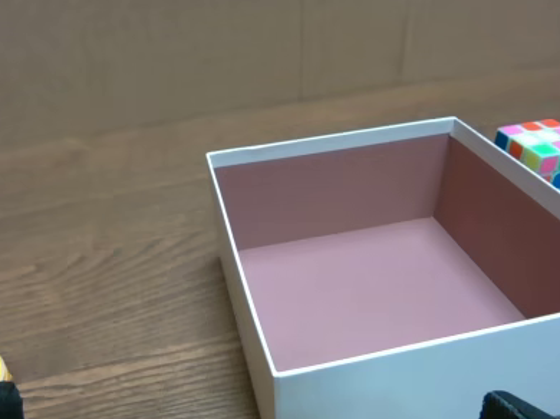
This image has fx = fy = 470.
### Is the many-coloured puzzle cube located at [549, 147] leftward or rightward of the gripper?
right

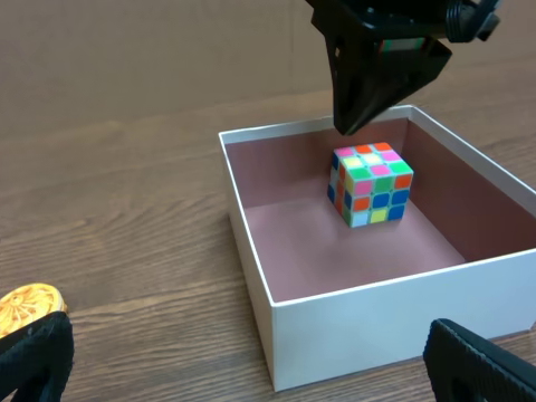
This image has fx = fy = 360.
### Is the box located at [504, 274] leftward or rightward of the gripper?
right

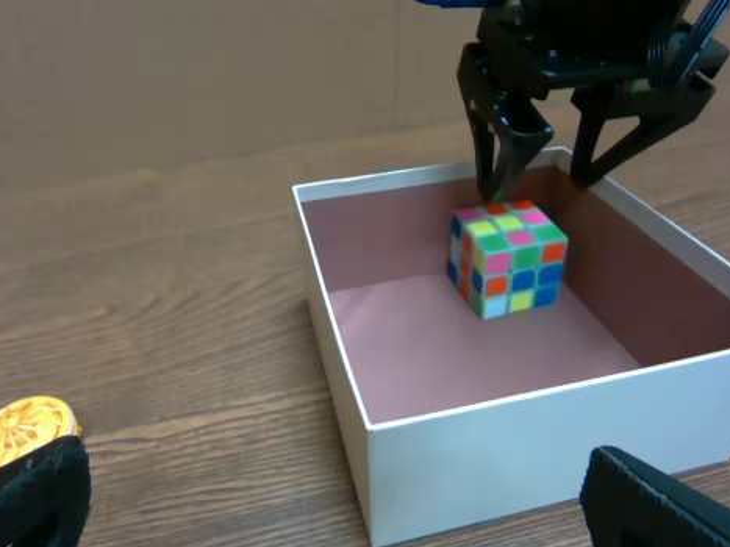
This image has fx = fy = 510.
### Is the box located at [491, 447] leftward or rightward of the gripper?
right

